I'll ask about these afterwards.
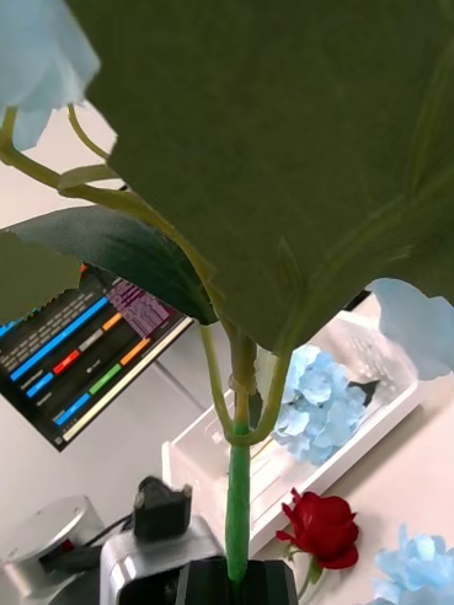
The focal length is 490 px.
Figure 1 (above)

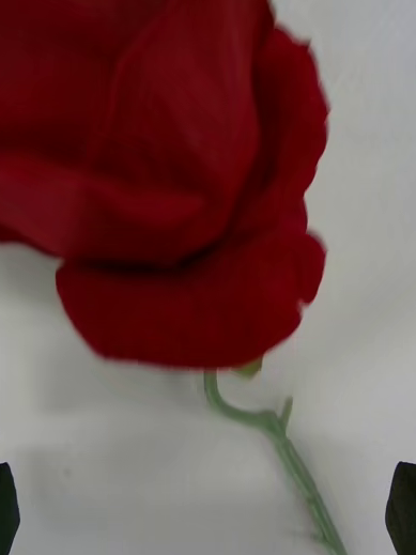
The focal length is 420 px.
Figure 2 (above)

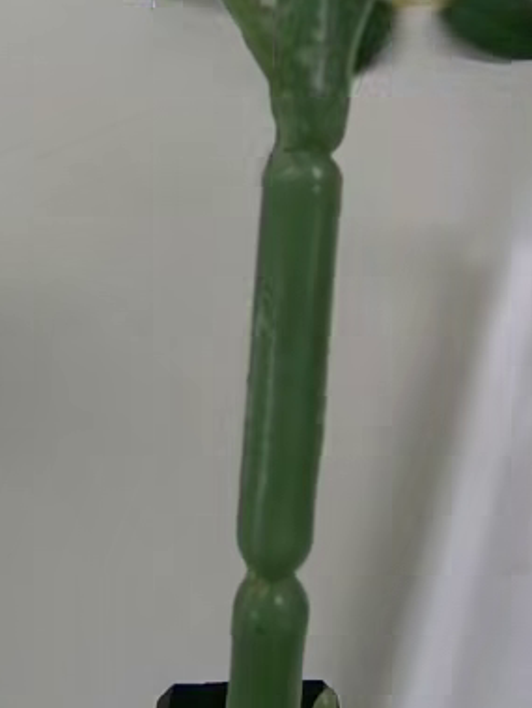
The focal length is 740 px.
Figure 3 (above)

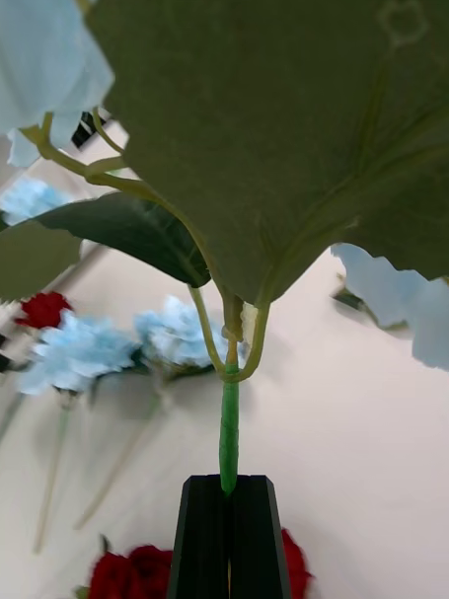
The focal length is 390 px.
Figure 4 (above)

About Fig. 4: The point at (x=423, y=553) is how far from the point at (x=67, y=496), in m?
0.39 meters.

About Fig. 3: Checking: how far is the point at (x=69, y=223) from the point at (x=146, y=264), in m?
0.05 meters.

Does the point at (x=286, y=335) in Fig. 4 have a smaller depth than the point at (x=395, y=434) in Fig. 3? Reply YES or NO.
NO.

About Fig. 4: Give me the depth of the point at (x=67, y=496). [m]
0.47 meters.

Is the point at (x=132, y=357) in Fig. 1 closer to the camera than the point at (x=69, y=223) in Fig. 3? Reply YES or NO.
NO.

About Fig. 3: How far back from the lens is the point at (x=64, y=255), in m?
0.34 meters.

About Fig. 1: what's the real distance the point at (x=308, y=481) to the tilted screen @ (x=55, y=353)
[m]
1.45 meters.

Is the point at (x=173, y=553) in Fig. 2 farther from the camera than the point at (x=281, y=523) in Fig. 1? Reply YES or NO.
NO.

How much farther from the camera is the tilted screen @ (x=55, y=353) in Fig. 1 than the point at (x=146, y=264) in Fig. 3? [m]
1.49 meters.

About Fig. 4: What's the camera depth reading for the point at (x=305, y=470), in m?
0.36 meters.

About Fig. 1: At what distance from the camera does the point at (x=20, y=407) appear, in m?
1.75 meters.

